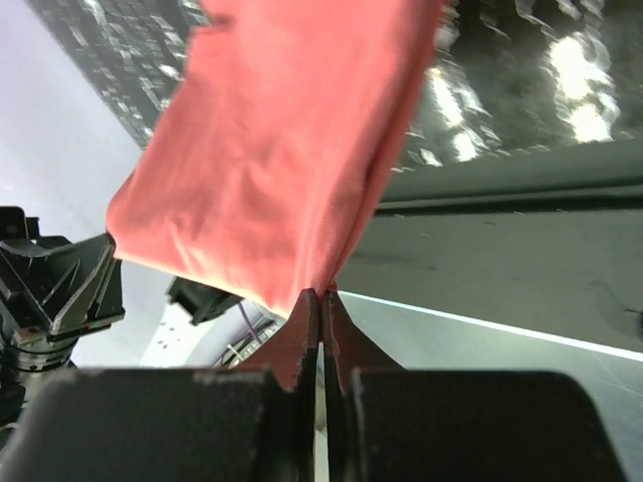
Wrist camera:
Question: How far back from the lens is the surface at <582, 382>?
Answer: ~13.1 inches

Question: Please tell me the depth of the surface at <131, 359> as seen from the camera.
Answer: ~32.0 inches

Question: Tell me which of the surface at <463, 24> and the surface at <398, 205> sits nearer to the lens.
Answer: The surface at <463, 24>

